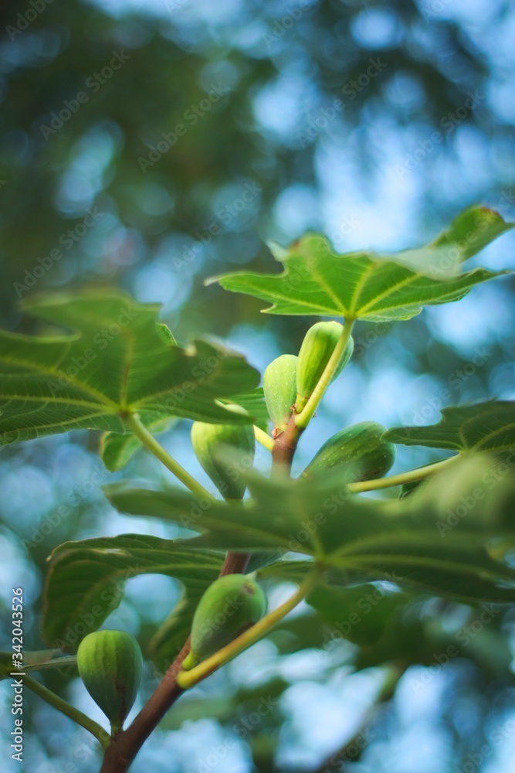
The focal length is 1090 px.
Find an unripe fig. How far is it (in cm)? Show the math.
Pixel: (111, 672)
Opposite edges: (104, 631), (120, 729)
Span in the image = √((120 − 104)² + (729 − 631)²) = 99 px
Actual span ≈ 4.2 cm
Distance from the camera = focal length × actual span / span in the image = 1090 × 4.2 / 99 = 46.2 cm
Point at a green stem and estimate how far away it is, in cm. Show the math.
Pixel: (246, 637)
Opposite edges: (180, 686), (320, 572)
Span in the image = √((320 − 180)² + (686 − 572)²) = 181 px
Actual span ≈ 7.0 cm
Distance from the camera = focal length × actual span / span in the image = 1090 × 7.0 / 181 = 42.2 cm
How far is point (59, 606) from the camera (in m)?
0.499
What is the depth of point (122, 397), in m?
0.472
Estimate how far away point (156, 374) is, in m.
0.460
